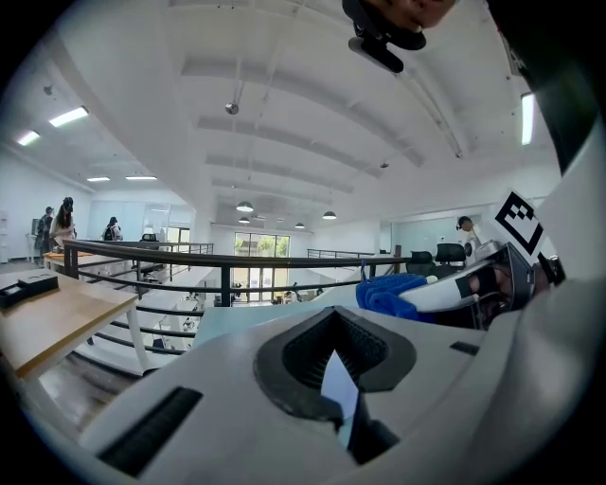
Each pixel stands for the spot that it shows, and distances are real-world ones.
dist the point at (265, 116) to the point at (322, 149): 1.6 m
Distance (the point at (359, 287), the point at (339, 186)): 5.5 m
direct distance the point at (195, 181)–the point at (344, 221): 5.4 m
